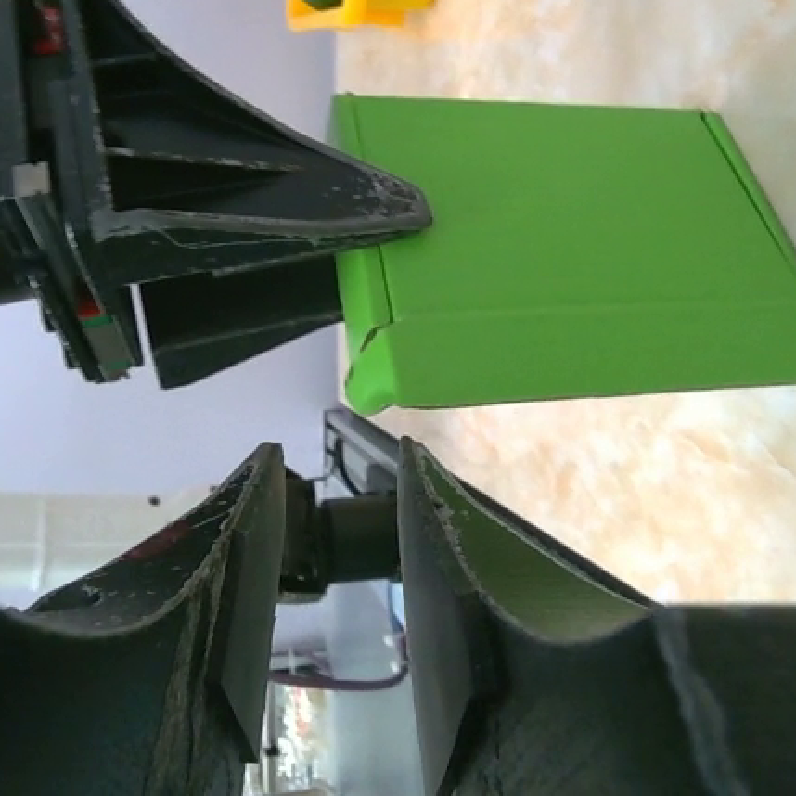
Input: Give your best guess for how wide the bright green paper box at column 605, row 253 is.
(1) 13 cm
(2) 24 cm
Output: (1)
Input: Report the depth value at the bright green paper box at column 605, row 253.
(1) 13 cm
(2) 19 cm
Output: (2)
